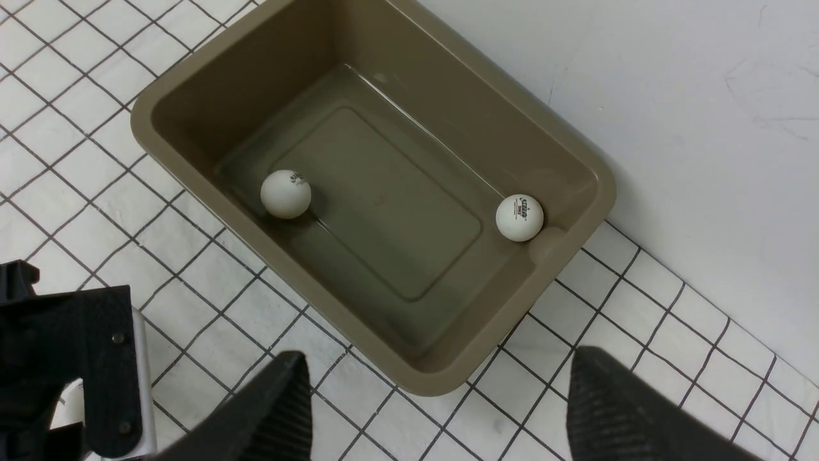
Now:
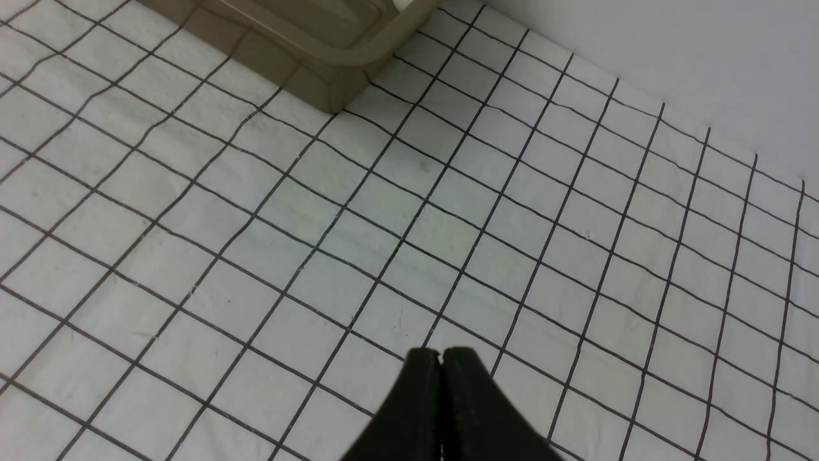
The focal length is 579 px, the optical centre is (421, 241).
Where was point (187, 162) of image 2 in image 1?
hidden
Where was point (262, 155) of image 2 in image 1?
[342, 408]
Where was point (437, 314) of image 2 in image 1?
out of view
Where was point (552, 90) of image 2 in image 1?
[651, 334]
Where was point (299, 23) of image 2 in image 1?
[400, 241]
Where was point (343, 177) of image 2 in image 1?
[416, 435]
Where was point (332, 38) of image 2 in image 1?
[429, 260]
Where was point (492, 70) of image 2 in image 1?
[589, 304]
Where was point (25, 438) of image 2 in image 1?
out of view
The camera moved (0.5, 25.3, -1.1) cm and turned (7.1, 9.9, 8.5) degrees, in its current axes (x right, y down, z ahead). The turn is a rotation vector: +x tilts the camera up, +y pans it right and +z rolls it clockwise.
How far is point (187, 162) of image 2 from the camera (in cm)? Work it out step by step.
Same point in image 1: hidden, so can't triangulate
Estimated depth ≈ 40.4 cm
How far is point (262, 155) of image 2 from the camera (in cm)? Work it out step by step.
Same point in image 1: (342, 408)
Lens distortion: small
Without the rotation = (342, 408) rotated by (-7.1, -9.9, -8.5) degrees = (264, 516)
Shift in y = 516 − 155 = 361 px
Pixels from centre = 516 − 241 = 275 px
Depth = (focal length × move down − pixels from centre × move ahead) ÷ shift = (579 × 25.3 − 275 × (-1.1)) ÷ 361 = (14648.7 − (-302.5)) ÷ 361 = 14951.2 ÷ 361 = 41.4 cm
